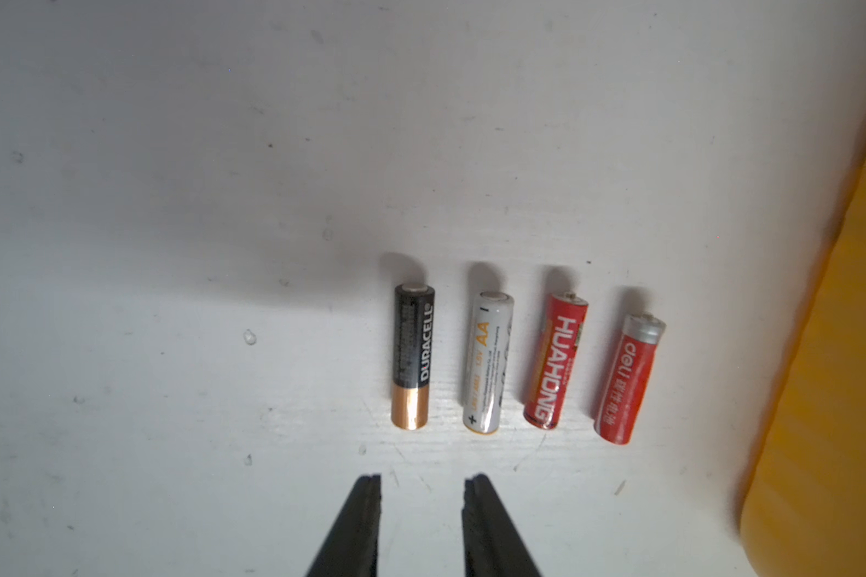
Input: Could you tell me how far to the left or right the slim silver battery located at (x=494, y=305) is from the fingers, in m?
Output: 0.023 m right
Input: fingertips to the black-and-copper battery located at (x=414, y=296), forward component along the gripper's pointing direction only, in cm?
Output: 4.3 cm
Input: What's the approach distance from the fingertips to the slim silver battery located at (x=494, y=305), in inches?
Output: 1.7 in
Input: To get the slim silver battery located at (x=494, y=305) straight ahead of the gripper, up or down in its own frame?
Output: up
